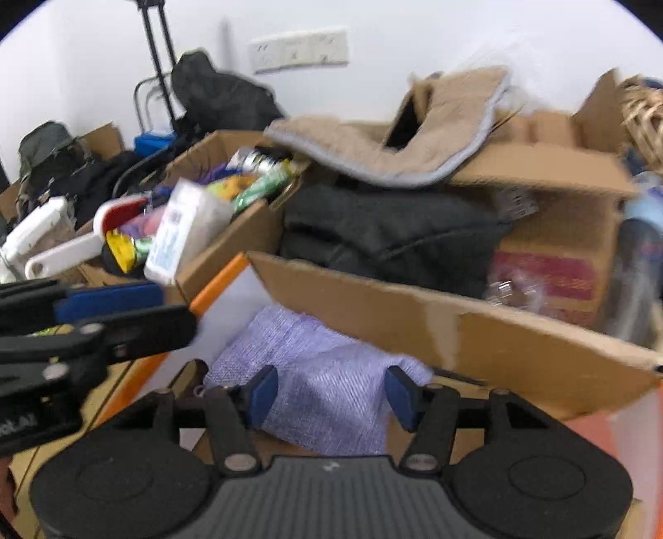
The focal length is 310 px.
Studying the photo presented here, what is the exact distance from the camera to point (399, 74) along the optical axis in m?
0.507

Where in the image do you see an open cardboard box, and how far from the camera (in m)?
(414, 327), 0.194 m

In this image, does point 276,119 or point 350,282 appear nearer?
point 350,282

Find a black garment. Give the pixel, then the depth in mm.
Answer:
[394, 231], 213 mm

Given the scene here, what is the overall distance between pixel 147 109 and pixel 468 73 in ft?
3.252

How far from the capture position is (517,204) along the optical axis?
0.268 meters

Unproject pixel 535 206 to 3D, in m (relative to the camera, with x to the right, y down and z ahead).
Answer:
(0.211, -0.097, 0.261)

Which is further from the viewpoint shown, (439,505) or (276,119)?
(276,119)

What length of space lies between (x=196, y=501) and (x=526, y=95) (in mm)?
651

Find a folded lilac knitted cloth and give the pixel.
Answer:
(327, 373)

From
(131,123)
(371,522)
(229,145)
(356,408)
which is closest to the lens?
(371,522)

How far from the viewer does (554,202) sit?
0.246 m

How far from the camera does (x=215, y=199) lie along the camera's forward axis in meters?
0.214

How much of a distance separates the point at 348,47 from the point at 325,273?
59.9 cm

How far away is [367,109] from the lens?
0.595 metres

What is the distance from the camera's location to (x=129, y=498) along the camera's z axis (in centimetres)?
3.8

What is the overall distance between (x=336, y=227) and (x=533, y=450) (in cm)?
20.9

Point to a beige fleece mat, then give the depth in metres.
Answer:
(422, 153), 0.247 metres

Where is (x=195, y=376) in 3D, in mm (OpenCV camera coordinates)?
(-91, 51, 187)

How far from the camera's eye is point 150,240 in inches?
9.69

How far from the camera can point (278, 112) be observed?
513 mm
